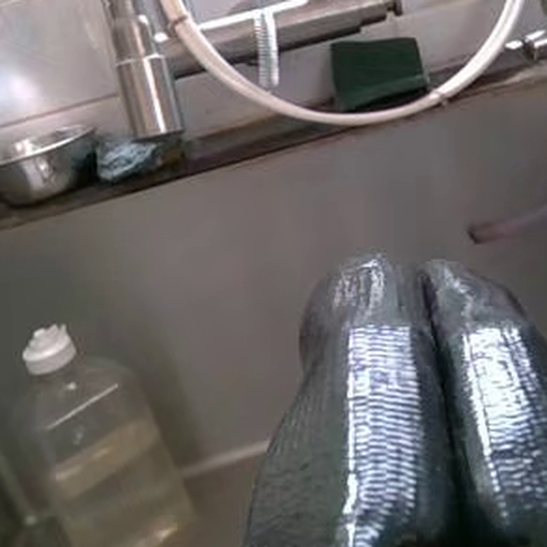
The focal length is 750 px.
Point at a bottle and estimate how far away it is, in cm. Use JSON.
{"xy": [94, 452], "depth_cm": 47.4}
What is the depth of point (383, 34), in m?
0.547
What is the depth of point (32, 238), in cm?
49.7
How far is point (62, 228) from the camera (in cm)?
49.8
